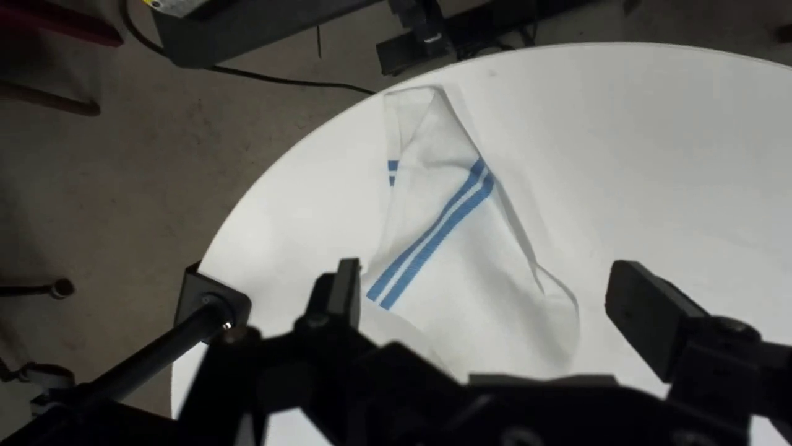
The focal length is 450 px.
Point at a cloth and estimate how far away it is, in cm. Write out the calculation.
Position in the image: (455, 276)
Edge pixels: (368, 301), (512, 210)
Span in pixels = √((512 - 368)² + (301 - 210)²) = 170 px
Real span ≈ 17.5 cm
Depth = focal length × real span / span in pixels = 450 × 17.5 / 170 = 46.3 cm
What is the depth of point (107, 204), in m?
1.525
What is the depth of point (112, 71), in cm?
141.5
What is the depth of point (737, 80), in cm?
35.6
